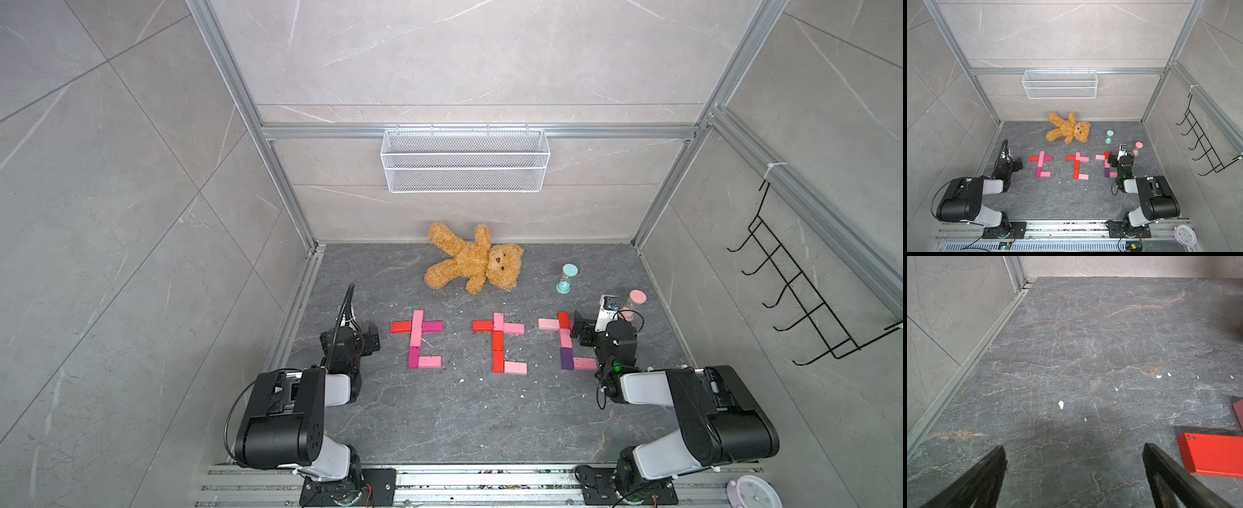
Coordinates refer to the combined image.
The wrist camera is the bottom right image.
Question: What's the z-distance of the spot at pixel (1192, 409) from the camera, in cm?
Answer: 15.6 cm

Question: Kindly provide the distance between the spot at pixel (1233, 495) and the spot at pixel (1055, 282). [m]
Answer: 0.428 m

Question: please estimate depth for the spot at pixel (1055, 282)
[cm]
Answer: 33.9 cm

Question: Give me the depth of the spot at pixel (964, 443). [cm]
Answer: 15.7 cm

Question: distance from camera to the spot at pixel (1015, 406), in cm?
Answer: 17.4 cm

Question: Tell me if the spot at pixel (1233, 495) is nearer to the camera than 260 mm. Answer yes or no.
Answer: Yes

